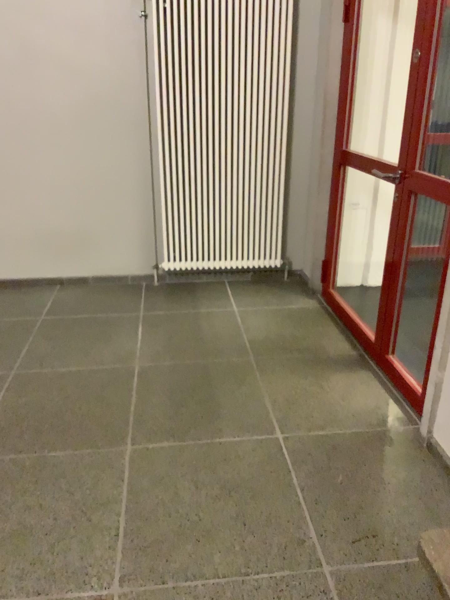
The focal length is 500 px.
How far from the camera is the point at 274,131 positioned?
3.72 m

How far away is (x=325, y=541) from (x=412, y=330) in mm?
1931

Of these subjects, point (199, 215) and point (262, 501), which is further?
point (199, 215)

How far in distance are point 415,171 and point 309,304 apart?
4.85ft

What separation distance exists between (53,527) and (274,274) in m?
2.80

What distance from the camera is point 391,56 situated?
3.40m

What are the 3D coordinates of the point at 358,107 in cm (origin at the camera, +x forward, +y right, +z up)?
(347, 93, 129)

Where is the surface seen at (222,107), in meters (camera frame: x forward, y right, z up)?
(3.61, -0.01, 1.34)

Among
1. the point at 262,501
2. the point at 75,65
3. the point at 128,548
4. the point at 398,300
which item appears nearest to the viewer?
the point at 128,548

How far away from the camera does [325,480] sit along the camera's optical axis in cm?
202

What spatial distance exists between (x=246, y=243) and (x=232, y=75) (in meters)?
1.25

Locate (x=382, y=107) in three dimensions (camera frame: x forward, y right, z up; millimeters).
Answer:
(3525, 1112, 1306)

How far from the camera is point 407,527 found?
180 centimetres

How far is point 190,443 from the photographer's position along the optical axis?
7.32 feet

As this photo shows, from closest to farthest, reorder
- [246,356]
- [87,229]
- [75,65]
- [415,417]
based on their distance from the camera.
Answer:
1. [415,417]
2. [246,356]
3. [75,65]
4. [87,229]

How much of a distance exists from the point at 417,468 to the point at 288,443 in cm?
54

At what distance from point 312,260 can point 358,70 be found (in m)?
1.46

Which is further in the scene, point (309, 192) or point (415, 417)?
point (309, 192)

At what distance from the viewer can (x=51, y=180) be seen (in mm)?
3770

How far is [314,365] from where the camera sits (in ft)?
9.44

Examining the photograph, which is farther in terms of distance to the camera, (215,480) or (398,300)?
(398,300)

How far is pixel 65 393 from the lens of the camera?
2.58 m

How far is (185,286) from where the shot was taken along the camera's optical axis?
157 inches
